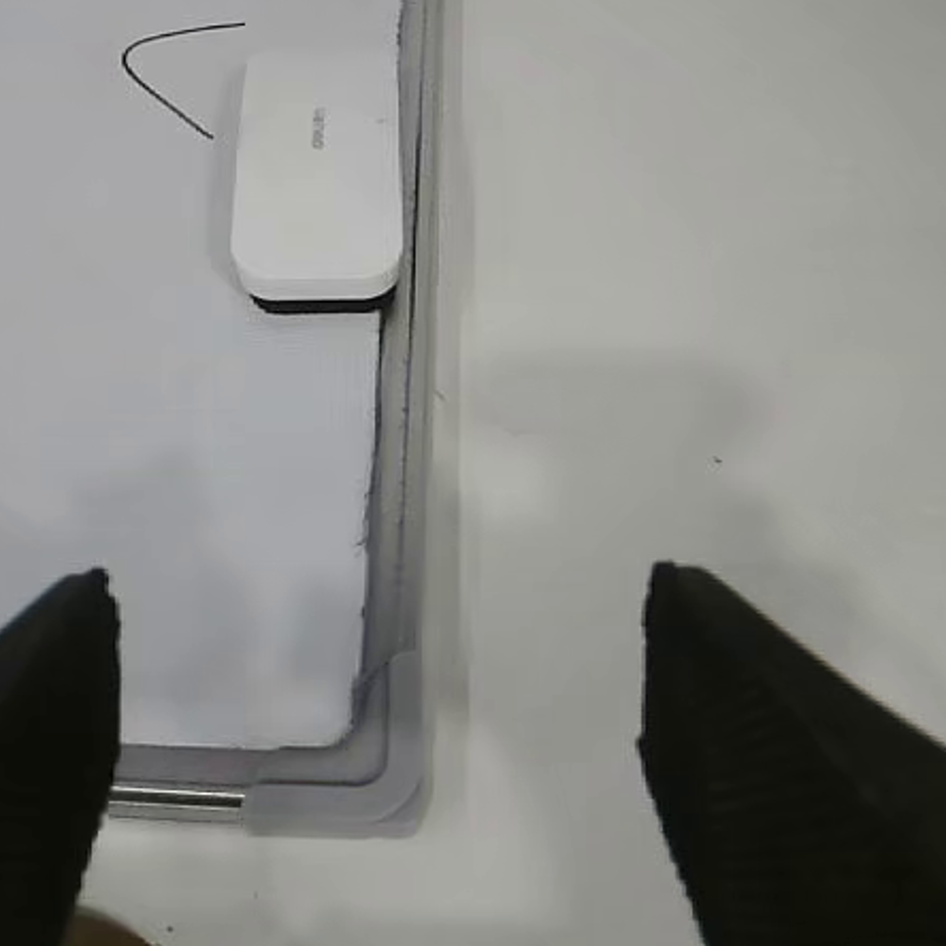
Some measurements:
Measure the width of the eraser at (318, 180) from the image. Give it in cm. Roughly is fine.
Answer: 6
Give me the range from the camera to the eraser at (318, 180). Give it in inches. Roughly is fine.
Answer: 16
